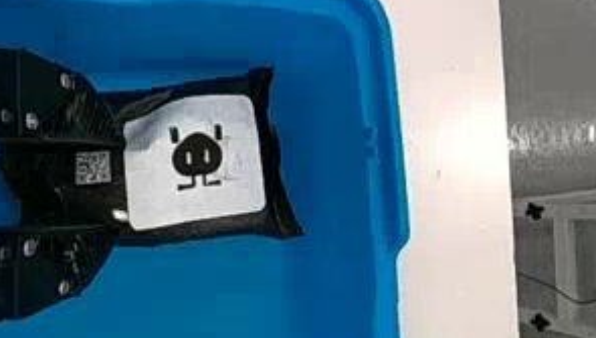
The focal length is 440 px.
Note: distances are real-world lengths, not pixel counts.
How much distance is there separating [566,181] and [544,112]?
0.30 metres

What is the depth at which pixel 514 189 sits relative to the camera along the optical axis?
1.66 m

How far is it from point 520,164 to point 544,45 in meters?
0.49

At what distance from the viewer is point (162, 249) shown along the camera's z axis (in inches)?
8.38

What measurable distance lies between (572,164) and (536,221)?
1.202ft

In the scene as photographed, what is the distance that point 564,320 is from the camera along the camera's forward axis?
41.35 inches

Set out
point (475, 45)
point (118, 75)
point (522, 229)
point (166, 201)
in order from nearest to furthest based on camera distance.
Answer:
1. point (166, 201)
2. point (118, 75)
3. point (475, 45)
4. point (522, 229)

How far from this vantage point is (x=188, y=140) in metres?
0.19

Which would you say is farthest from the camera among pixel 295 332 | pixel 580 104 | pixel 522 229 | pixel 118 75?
pixel 580 104

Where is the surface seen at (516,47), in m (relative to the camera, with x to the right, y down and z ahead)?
(0.791, -0.443, 1.691)

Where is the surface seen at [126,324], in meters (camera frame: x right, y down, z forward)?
(-0.083, 0.075, 0.201)

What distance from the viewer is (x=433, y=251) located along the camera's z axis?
31.9 cm

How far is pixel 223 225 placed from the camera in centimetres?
20.0

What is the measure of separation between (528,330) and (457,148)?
158.9 centimetres

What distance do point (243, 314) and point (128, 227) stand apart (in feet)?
0.29

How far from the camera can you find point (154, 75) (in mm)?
216

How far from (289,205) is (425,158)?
134 millimetres

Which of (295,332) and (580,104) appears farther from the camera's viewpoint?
(580,104)

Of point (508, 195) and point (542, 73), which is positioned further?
point (542, 73)

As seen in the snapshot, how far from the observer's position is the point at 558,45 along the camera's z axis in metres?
1.83

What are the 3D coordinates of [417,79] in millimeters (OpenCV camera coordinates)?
(82, -62, 317)

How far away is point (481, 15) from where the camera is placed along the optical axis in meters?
0.35
